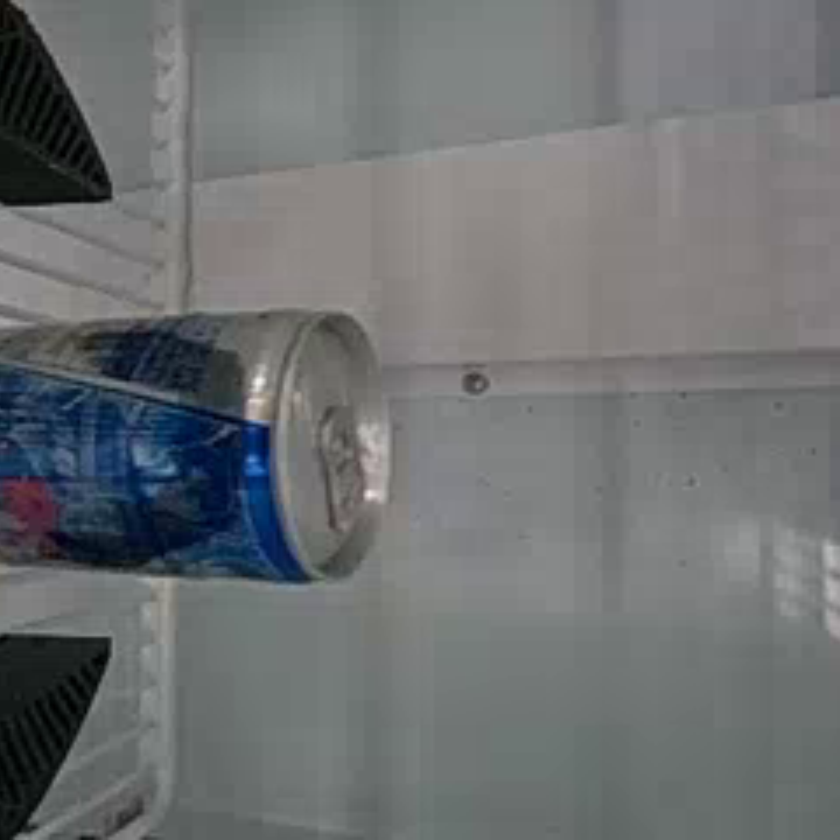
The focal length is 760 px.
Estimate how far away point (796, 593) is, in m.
0.258
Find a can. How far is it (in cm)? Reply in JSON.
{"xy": [155, 446], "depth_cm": 12.9}
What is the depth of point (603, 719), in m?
0.276
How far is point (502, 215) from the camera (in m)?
0.283
